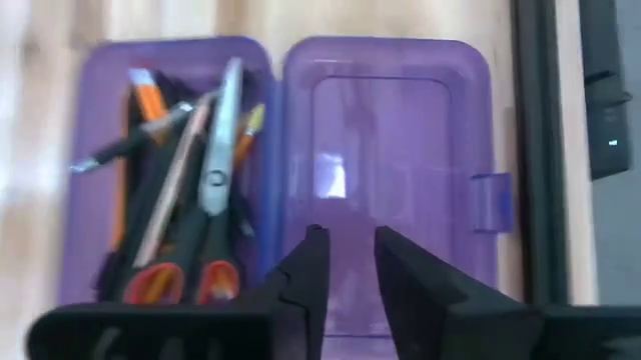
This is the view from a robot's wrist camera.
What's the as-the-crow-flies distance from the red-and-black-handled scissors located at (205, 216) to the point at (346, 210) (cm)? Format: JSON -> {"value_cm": 9.7}
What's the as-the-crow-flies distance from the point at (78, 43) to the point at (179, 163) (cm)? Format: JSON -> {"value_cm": 16.5}
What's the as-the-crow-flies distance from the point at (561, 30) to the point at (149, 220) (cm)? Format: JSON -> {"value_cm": 31.6}
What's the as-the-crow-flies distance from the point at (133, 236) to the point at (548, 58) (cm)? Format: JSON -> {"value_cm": 31.0}
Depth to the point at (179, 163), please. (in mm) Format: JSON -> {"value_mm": 224}
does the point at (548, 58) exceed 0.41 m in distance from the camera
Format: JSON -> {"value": false}
